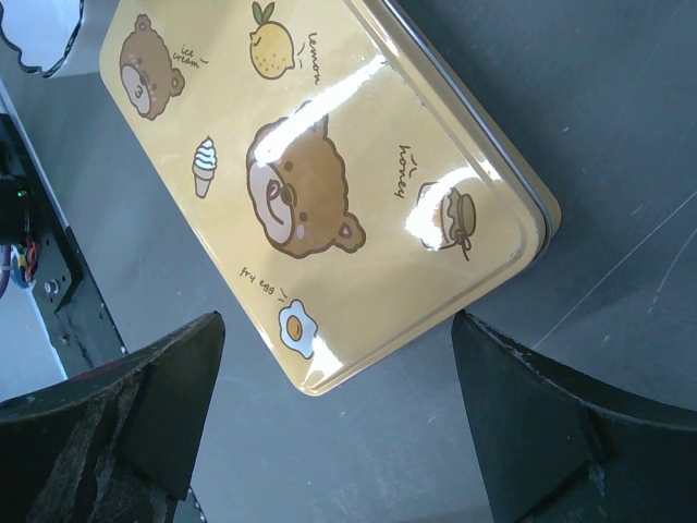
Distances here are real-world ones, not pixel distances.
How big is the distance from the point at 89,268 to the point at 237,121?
29.2 cm

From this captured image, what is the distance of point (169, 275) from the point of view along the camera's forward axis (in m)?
0.31

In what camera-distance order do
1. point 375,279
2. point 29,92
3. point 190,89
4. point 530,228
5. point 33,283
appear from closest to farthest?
point 530,228
point 375,279
point 190,89
point 29,92
point 33,283

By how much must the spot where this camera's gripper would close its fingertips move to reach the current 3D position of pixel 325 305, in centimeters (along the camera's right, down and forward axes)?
(-0.5, -0.5, 0.7)

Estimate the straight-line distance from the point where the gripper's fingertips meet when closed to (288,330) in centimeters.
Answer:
2.9

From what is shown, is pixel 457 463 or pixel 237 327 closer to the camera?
pixel 457 463

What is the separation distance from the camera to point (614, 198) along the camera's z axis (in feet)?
0.48

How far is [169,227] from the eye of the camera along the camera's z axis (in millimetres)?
298

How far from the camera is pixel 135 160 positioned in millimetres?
312

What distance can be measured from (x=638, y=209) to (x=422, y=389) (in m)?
0.12

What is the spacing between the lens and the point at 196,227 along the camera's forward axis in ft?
0.61

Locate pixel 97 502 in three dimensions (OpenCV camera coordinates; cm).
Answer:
(-4.4, 4.1, 7.3)

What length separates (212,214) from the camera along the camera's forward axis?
0.587ft

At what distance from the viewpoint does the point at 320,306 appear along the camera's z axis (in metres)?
0.16

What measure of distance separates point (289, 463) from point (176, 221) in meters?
0.17

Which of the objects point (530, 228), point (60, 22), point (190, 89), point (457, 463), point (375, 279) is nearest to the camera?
point (530, 228)

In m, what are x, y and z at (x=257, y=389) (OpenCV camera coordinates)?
(-0.058, 0.079, 0.270)

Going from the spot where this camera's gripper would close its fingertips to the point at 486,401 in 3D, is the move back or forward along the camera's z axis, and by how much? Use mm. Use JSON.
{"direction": "back", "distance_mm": 32}

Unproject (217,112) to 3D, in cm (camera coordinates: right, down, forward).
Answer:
(-5.1, -6.0, 16.7)

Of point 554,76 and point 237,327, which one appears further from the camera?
point 237,327

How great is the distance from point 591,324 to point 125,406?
6.01 inches

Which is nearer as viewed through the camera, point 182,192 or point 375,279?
point 375,279

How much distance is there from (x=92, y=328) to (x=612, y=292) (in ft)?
1.32

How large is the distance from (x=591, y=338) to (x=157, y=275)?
28.2 cm

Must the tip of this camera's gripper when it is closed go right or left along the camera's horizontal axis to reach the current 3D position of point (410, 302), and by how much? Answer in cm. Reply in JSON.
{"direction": "right", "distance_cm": 2.3}

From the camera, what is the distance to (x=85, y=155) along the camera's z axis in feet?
1.16

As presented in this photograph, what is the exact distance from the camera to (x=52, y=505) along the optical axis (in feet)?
0.21
